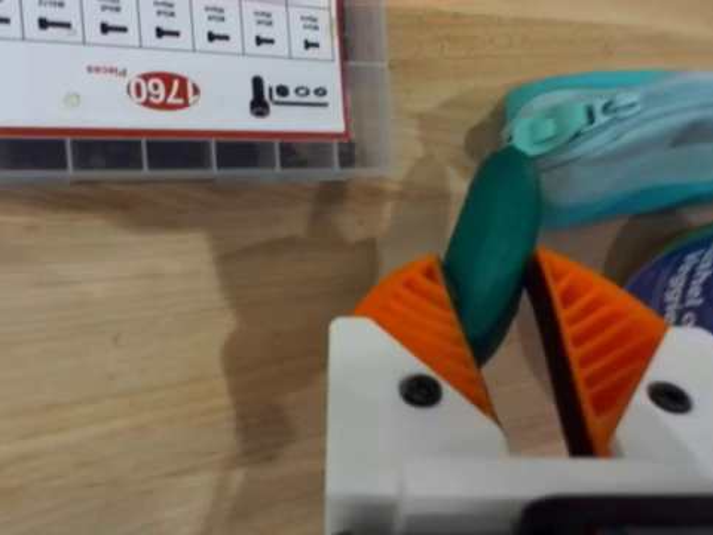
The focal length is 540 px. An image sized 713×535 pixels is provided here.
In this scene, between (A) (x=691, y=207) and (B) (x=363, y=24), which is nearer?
(B) (x=363, y=24)

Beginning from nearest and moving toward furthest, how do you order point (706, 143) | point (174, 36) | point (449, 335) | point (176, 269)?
point (449, 335) < point (174, 36) < point (176, 269) < point (706, 143)

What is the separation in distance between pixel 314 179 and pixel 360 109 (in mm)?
34

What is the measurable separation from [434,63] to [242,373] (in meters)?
0.17

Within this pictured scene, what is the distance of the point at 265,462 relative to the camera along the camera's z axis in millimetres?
233

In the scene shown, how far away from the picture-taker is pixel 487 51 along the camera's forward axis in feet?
0.92

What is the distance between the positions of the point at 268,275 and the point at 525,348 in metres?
0.14

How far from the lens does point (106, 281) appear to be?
0.697 ft

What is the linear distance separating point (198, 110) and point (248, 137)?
0.065 feet

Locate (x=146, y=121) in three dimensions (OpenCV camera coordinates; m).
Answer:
(-0.073, -0.051, 0.188)

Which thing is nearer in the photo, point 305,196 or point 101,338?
point 101,338

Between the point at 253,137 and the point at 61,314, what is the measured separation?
0.10 metres

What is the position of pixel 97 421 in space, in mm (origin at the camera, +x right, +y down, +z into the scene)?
(-101, 60, 209)

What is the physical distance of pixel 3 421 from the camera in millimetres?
198

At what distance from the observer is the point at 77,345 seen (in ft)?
0.68

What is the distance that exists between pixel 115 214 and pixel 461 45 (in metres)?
0.18

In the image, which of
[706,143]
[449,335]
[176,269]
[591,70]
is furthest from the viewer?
[591,70]

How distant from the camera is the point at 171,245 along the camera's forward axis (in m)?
0.22

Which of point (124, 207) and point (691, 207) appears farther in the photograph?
point (691, 207)

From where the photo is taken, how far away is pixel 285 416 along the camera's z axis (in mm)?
237

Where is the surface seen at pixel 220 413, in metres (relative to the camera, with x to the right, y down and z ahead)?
(-0.057, 0.062, 0.226)

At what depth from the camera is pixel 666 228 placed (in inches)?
12.71

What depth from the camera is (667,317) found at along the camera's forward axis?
10.32 inches
